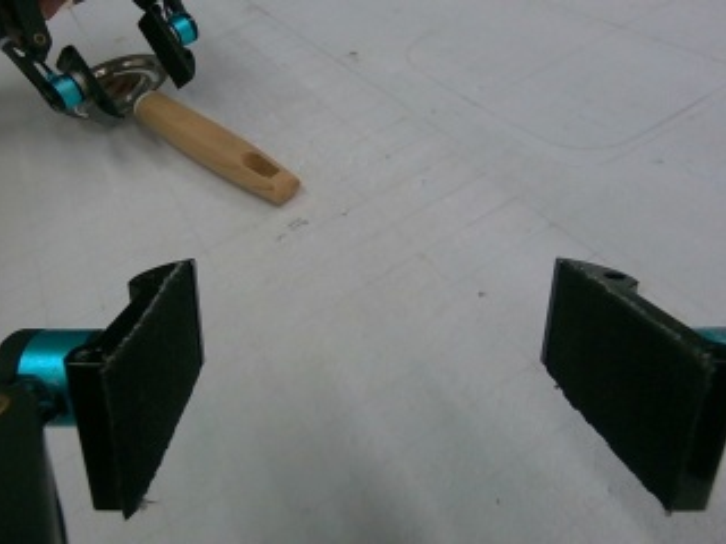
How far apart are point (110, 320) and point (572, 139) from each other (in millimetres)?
212

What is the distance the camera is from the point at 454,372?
160 millimetres

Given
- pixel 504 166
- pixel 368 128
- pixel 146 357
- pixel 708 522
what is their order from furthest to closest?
pixel 368 128, pixel 504 166, pixel 708 522, pixel 146 357

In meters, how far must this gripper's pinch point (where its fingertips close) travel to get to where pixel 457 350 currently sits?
0.06

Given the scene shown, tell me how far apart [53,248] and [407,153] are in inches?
6.95

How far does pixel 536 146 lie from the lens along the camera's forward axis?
8.83 inches

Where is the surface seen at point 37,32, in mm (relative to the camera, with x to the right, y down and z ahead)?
(-154, -113, 219)

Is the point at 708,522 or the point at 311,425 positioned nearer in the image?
the point at 708,522

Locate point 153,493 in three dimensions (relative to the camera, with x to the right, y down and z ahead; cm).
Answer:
(-6.4, 6.8, 14.6)

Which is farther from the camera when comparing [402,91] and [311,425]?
[402,91]

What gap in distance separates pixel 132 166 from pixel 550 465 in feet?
0.80

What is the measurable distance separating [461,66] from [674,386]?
0.797 feet

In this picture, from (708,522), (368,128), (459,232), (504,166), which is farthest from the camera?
(368,128)

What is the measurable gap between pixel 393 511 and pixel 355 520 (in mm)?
11

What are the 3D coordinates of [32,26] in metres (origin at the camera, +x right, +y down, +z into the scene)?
(-0.155, -0.116, 0.218)

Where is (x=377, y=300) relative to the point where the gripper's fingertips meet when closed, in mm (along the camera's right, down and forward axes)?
(6, 4, 69)

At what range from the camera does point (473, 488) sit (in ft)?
0.45

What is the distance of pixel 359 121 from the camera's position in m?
0.26

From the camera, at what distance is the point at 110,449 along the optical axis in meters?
0.07

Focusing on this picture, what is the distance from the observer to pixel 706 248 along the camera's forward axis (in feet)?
0.58

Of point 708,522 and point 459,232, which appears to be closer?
point 708,522

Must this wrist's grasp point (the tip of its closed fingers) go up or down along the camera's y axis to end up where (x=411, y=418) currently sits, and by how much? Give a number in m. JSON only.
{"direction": "down", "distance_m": 0.038}

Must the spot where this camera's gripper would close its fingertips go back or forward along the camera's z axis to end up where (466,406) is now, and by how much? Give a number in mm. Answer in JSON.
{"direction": "forward", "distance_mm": 39}

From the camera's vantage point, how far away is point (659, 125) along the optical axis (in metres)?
0.22

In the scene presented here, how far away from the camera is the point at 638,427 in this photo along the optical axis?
0.08m

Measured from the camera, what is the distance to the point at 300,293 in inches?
7.43

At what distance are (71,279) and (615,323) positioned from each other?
0.21 meters
